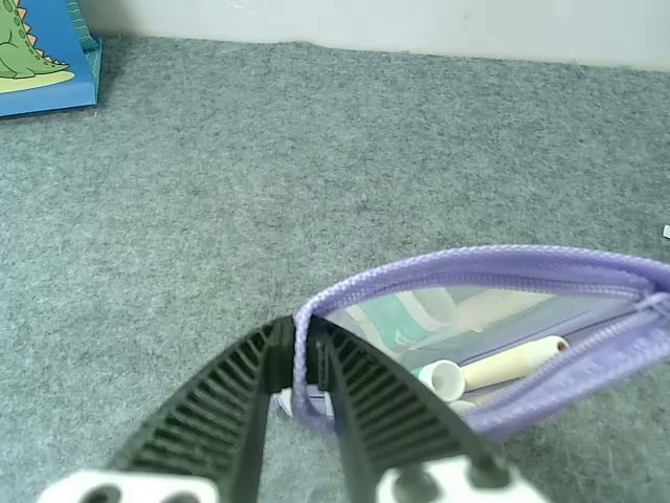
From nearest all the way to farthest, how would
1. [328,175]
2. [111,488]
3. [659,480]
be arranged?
[111,488] → [659,480] → [328,175]

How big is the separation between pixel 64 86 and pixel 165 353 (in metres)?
0.287

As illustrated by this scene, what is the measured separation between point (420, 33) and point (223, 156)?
248 millimetres

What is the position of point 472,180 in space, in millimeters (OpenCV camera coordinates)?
(124, -56, 402)

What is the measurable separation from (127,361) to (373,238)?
19.6 centimetres

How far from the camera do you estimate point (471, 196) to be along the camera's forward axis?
0.395m

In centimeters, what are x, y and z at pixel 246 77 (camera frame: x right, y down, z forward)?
(-7.6, -16.2, 45.5)

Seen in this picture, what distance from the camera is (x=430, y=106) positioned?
17.39 inches

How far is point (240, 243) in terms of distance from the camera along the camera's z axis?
1.212ft

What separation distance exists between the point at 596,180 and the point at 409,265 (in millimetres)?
339

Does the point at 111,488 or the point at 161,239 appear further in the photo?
the point at 161,239

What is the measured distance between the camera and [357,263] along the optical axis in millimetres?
358

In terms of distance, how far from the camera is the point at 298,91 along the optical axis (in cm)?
44.7

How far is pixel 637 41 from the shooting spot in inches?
18.60

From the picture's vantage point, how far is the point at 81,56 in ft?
1.444

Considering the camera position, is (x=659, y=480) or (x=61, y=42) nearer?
(x=659, y=480)

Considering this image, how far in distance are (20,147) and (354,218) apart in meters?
0.292

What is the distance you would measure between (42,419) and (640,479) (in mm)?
374

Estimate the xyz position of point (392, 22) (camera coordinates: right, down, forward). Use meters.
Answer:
(0.067, -0.229, 0.486)

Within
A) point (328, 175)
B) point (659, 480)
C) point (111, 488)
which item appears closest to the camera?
point (111, 488)

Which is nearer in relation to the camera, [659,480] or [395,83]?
[659,480]

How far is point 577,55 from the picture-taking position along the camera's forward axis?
49.3 centimetres

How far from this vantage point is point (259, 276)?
13.96 inches
